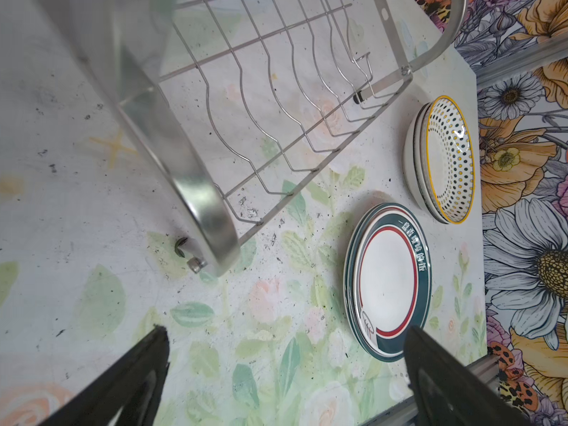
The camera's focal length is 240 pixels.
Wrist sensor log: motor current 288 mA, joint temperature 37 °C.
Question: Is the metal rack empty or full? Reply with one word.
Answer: Empty

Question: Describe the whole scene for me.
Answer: A silver wire rack stands on a pale, scuffed surface printed with faded flowers and leaves. To its right are two stacks of dishes, one with dark green and red rings and the other with a yellow rim and a dotted pattern. Brightly coloured floral material runs along the right side, and the dark tips of a gripper show at the bottom.

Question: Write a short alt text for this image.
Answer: A metal dish rack and two small stacks of dishes sit on a worn, floral-patterned surface.

Question: If you measured straight from the flat plate located at 387,280 to the spot at 371,311 with a ruler, what would you get? Tell me briefly.
Answer: Looks like 0.053 meters.

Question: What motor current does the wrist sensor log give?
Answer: 288 mA

Question: What is the depth value of the flat plate located at 387,280? Tell me briefly.
Answer: I'd estimate 0.347 meters.

Question: Which is farther from the spot the photo was taken from, the spot at 261,21 or the spot at 371,311? Tell me briefly.
Answer: Farther: the spot at 371,311

